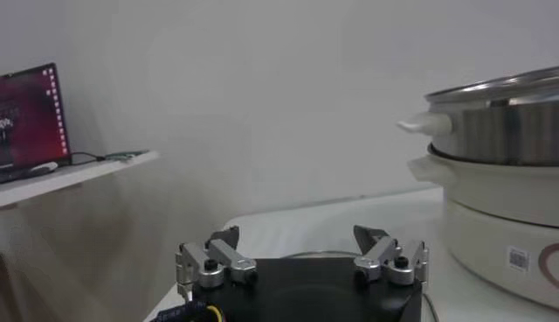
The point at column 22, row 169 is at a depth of 728mm.
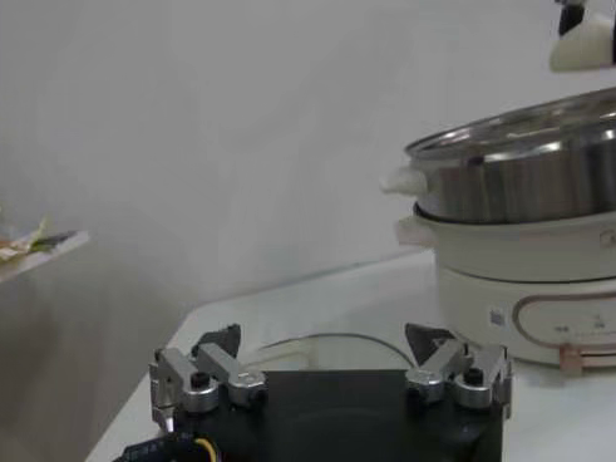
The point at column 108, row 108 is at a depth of 755mm.
